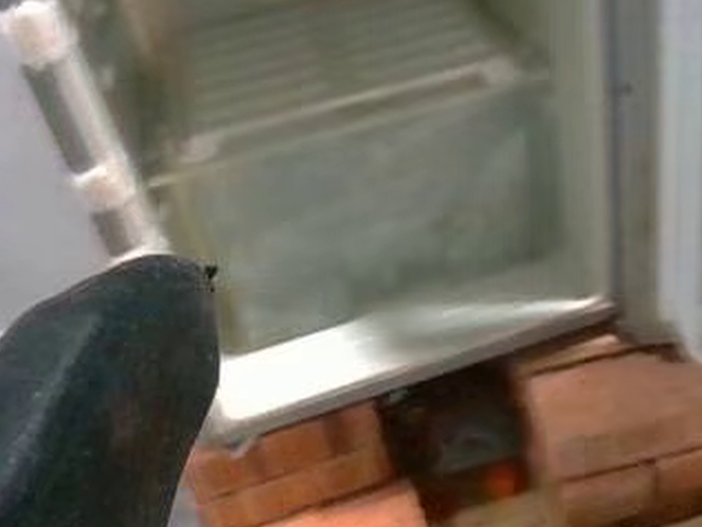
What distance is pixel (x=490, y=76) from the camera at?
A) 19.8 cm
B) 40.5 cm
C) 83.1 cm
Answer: C)
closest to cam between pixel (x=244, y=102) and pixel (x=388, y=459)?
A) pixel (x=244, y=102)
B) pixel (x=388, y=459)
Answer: A)
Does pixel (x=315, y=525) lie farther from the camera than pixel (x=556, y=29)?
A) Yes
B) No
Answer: A)
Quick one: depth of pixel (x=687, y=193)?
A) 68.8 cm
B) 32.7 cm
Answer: A)
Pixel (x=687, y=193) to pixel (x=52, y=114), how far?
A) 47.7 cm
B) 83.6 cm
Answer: A)
